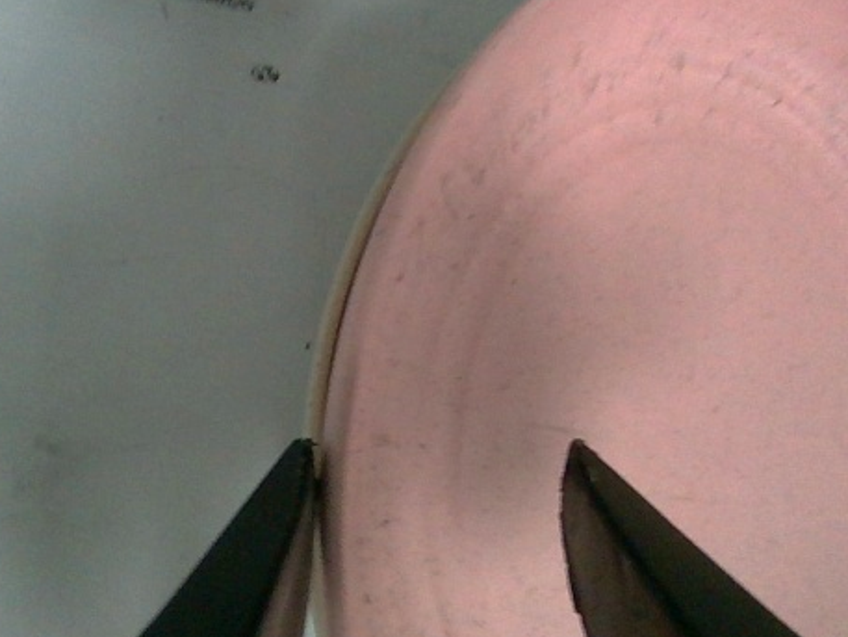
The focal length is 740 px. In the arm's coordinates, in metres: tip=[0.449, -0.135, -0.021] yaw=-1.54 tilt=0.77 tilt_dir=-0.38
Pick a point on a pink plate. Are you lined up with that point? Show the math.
Pink plate: at (661, 236)
Going straight down, the gripper lands at: (374, 441)
Offset right in the image ~ 0.077 m
Offset up in the image ~ 0.046 m
Image right, in the arm's axes = (cos(yaw), sin(yaw)) = (cos(-1.54), sin(-1.54)) = (0.031, -1.000)
Image up, in the arm's axes = (-sin(yaw), cos(yaw)) = (1.000, 0.031)
Move = offset right * image right + offset up * image up = 0.077 * (0.031, -1.000) + 0.046 * (1.000, 0.031) = (0.048, -0.076) m
Target = tip + move = (0.449, -0.135) + (0.048, -0.076) = (0.497, -0.211) m
Length of the move = sqrt(0.048**2 + (-0.076)**2) = 0.090 m
Lined up (within 0.02 m)? 0.090 >= 0.02, so no
